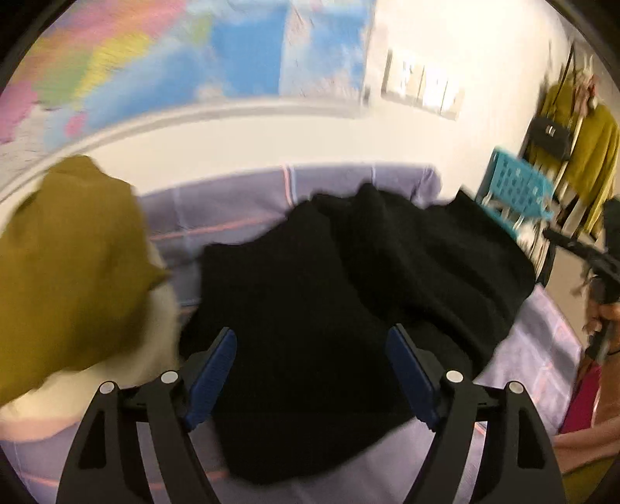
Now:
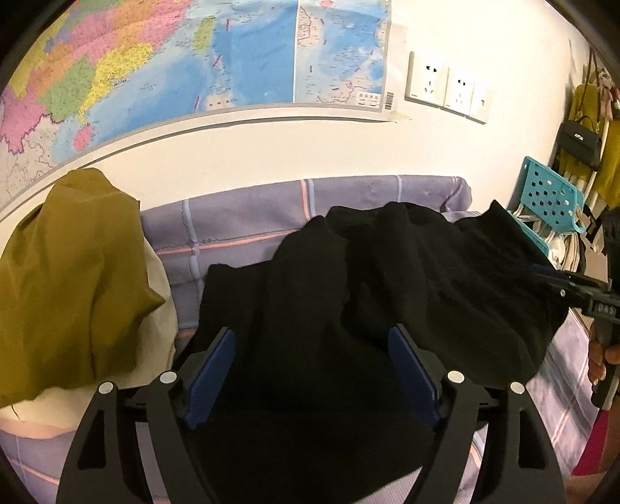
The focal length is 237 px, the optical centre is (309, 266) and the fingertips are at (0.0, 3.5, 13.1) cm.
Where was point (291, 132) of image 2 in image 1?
[277, 122]
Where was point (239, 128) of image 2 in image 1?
[229, 118]
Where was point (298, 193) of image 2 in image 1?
[281, 179]
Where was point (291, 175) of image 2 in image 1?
[275, 162]
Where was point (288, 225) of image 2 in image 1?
[272, 209]
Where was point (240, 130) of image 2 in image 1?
[230, 119]
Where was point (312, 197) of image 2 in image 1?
[293, 183]
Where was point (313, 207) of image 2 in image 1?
[295, 192]
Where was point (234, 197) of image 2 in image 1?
[222, 183]
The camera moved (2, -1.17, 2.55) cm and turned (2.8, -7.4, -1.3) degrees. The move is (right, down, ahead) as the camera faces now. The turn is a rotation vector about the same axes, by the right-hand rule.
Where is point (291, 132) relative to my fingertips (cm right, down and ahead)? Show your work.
In image 1: (277, 122)
Lens distortion: too large to triangulate
Depth: about 27.3 cm
Right of the camera: about -2.3 cm
Down from the camera: about -17.4 cm
Offset = (right, down, depth) - fingertips = (-2.3, -17.4, 27.3) - (0.0, 3.5, 13.1) = (-2.3, -20.9, 14.2) cm
If I closed now, would that point be between the fingertips? no
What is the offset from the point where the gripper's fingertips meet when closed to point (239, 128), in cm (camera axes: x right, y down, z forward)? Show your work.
In image 1: (229, 118)
Lens distortion: too large to triangulate
Depth: about 24.6 cm
Right of the camera: about -8.6 cm
Down from the camera: about -16.9 cm
Offset = (right, down, depth) - fingertips = (-8.6, -16.9, 24.6) - (0.0, 3.5, 13.1) = (-8.6, -20.4, 11.5) cm
If I closed now, would that point be between the fingertips? no
